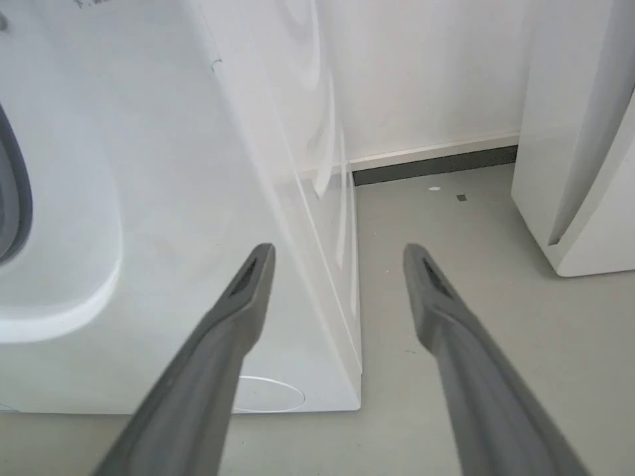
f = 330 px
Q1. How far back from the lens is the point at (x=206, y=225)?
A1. 19.6 centimetres

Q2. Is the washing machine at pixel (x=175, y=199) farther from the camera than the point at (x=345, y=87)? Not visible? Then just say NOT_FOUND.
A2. no

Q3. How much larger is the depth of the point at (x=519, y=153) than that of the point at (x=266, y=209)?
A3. 34.2 centimetres

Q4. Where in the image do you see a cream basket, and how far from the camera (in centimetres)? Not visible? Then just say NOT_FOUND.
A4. NOT_FOUND

